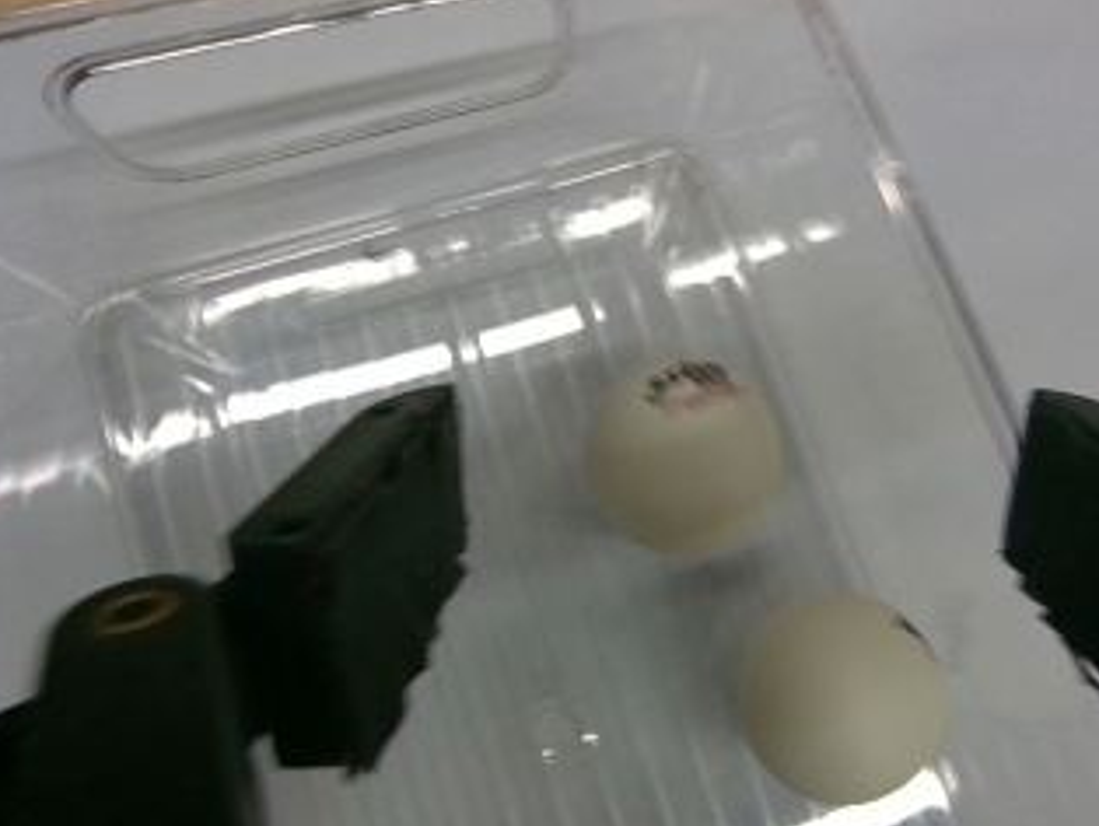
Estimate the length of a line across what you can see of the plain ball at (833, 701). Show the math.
Physical size ≈ 3.9 cm
Edges: (750, 743), (931, 652)
Size in the image = √((931 - 750)² + (743 - 652)²) = 203 px
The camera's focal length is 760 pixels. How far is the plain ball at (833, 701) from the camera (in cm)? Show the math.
Distance = focal length × physical size / size in the image = 760 × 3.9 / 203 = 14.6 cm
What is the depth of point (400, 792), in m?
0.158
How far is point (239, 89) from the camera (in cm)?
18.7
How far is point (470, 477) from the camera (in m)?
0.173
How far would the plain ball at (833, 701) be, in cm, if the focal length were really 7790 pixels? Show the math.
Distance = focal length × physical size / size in the image = 7790 × 3.9 / 203 = 149.7 cm
